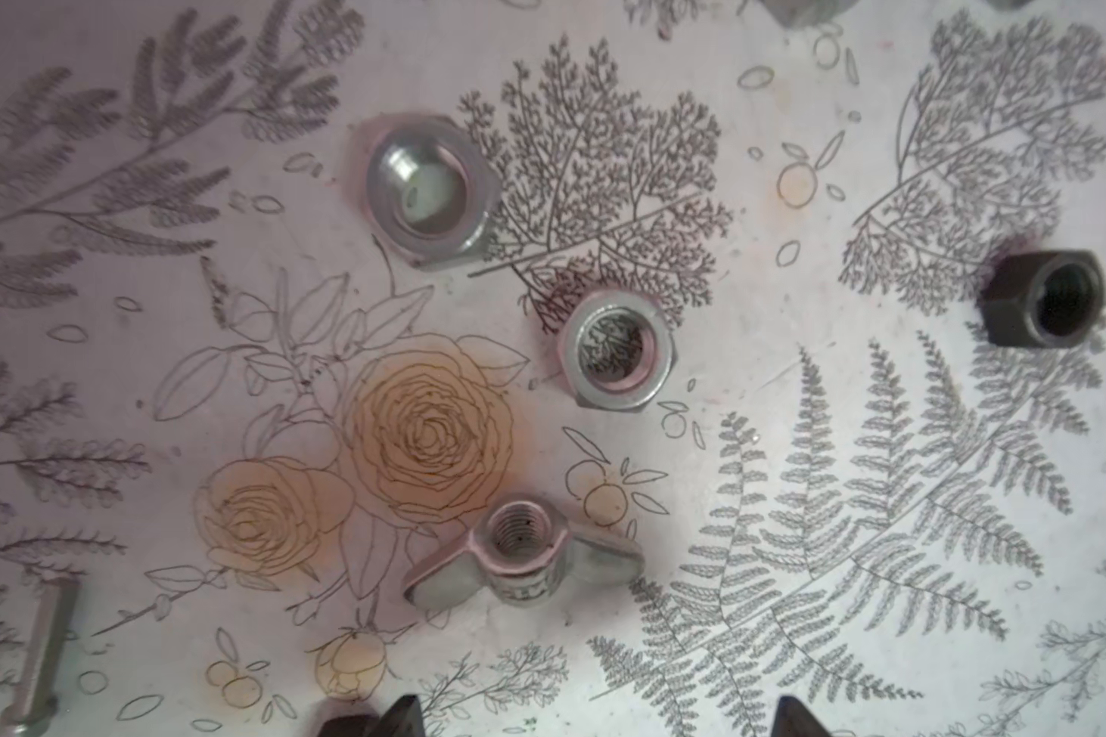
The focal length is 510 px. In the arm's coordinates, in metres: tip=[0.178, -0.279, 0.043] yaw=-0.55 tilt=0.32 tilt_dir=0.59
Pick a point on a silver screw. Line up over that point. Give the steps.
Silver screw: at (39, 661)
Spot straight below the gripper: (587, 616)
Gap right in the image ≈ -0.121 m
Gap up in the image ≈ 0.000 m
Image right, in the arm's axes = (cos(yaw), sin(yaw)) = (cos(-0.55), sin(-0.55)) = (0.853, -0.523)
Image up, in the arm's axes = (-sin(yaw), cos(yaw)) = (0.523, 0.853)
Move = gap right × image right + gap up × image up = -0.121 × (0.853, -0.523) + 0.000 × (0.523, 0.853) = (-0.103, 0.063) m
New position = tip + move = (0.178, -0.279) + (-0.103, 0.063) = (0.075, -0.216) m
Distance to move = √((-0.103)² + 0.063²) = 0.121 m
Lined up already (within 0.02 m)? 0.121 ≥ 0.02, so no
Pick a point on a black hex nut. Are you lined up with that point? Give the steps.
Black hex nut: at (1045, 294)
Spot straight below the gripper: (587, 616)
Gap right in the image ≈ 0.108 m
Gap up in the image ≈ 0.074 m
Image right, in the arm's axes = (cos(yaw), sin(yaw)) = (cos(-0.55), sin(-0.55)) = (0.853, -0.523)
Image up, in the arm's axes = (-sin(yaw), cos(yaw)) = (0.523, 0.853)
Move = gap right × image right + gap up × image up = 0.108 × (0.853, -0.523) + 0.074 × (0.523, 0.853) = (0.131, 0.007) m
New position = tip + move = (0.178, -0.279) + (0.131, 0.007) = (0.309, -0.272) m
Distance to move = √(0.131² + 0.007²) = 0.131 m
Lined up (within 0.02 m)? 0.131 ≥ 0.02, so no
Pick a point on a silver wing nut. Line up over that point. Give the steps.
Silver wing nut: at (518, 554)
Spot straight below the gripper: (587, 616)
Gap right in the image ≈ -0.015 m
Gap up in the image ≈ 0.021 m
Image right, in the arm's axes = (cos(yaw), sin(yaw)) = (cos(-0.55), sin(-0.55)) = (0.853, -0.523)
Image up, in the arm's axes = (-sin(yaw), cos(yaw)) = (0.523, 0.853)
Move = gap right × image right + gap up × image up = -0.015 × (0.853, -0.523) + 0.021 × (0.523, 0.853) = (-0.002, 0.026) m
New position = tip + move = (0.178, -0.279) + (-0.002, 0.026) = (0.176, -0.253) m
Distance to move = √((-0.002)² + 0.026²) = 0.026 m
Lined up already (within 0.02 m)? 0.026 ≥ 0.02, so no
